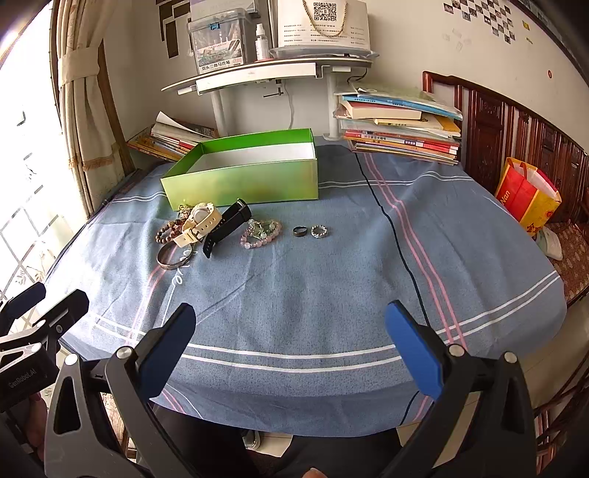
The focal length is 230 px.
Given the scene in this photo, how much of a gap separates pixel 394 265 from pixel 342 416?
17.9cm

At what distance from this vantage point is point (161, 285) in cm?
25.9

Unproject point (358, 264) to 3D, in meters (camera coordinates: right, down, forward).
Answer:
(0.079, 0.030, 0.261)

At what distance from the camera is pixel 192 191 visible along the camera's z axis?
363 millimetres

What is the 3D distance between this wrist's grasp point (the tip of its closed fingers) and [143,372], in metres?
0.091

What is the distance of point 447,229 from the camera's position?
0.952 feet

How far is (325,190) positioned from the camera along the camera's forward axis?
396mm

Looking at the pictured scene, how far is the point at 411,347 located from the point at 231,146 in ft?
1.782

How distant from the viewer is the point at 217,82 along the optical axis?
1.180ft

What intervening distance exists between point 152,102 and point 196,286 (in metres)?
0.759

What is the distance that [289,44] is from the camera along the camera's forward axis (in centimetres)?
42.2

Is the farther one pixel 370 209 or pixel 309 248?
pixel 370 209

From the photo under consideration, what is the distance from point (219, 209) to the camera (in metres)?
0.382

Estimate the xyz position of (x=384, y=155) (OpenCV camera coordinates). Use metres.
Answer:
(0.223, -0.200, 0.483)

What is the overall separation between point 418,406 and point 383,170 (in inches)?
17.15

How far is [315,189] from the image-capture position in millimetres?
361

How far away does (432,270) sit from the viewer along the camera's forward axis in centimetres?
23.9

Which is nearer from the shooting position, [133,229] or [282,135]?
[133,229]

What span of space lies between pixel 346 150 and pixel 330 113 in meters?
0.170

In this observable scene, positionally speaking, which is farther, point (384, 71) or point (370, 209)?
point (384, 71)

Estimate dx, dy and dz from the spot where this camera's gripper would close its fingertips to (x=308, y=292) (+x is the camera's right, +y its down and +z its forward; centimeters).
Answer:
(1.7, 2.1, 10.9)

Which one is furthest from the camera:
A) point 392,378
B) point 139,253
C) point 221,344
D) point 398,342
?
point 139,253

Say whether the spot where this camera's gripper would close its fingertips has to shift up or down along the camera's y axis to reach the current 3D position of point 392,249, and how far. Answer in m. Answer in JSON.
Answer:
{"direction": "up", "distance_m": 0.023}

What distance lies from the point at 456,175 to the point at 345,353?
1.595 feet

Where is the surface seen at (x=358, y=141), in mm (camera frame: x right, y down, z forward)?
(168, -247, 516)

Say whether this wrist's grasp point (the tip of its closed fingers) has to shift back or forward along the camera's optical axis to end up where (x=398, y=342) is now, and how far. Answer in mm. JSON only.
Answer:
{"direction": "back", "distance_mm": 40}

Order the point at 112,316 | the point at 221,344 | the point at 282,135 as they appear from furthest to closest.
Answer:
the point at 282,135
the point at 112,316
the point at 221,344
